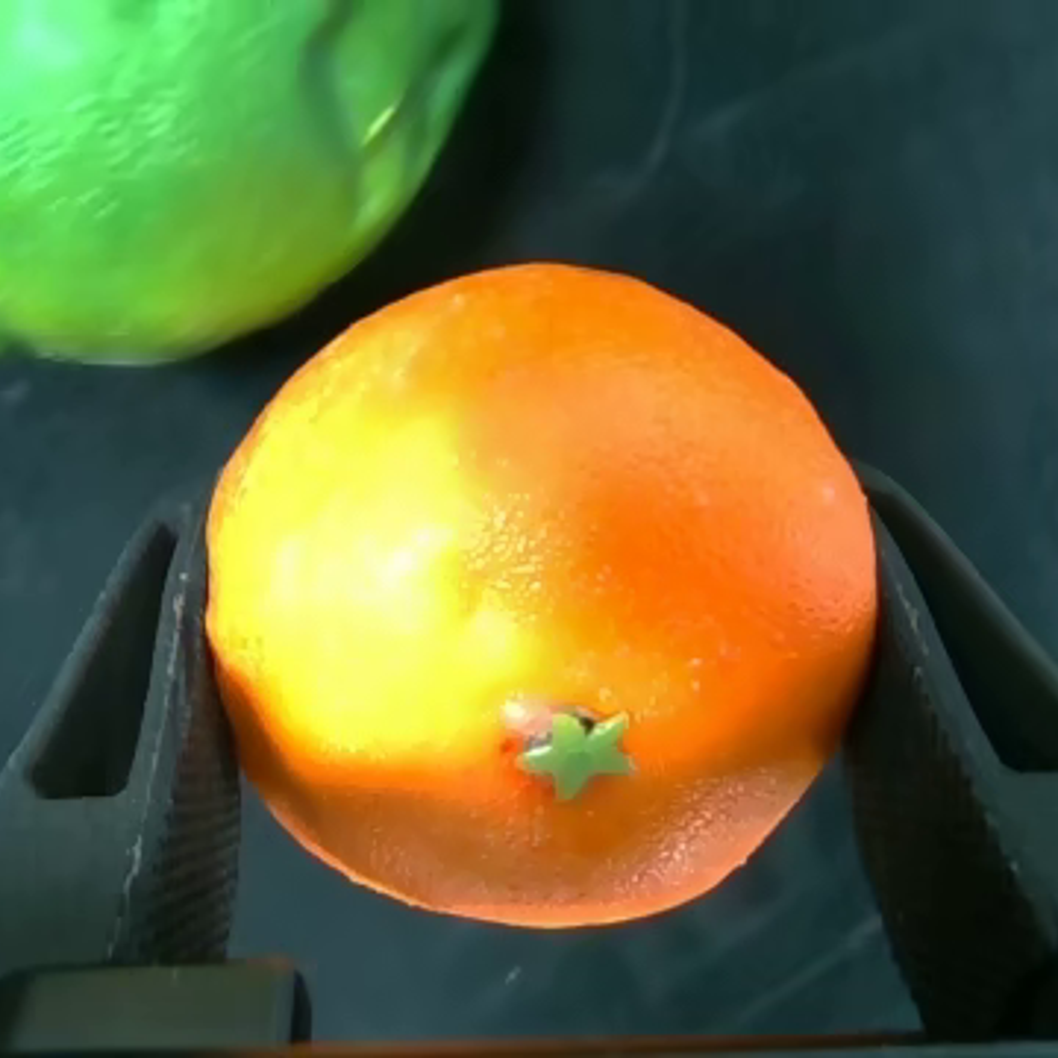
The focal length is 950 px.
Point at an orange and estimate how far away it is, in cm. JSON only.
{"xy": [539, 618], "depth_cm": 7.6}
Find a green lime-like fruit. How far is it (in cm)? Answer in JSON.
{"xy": [136, 163], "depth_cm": 8.7}
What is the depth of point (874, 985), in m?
0.227
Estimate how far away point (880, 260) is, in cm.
17.7
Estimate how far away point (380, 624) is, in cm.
7.8
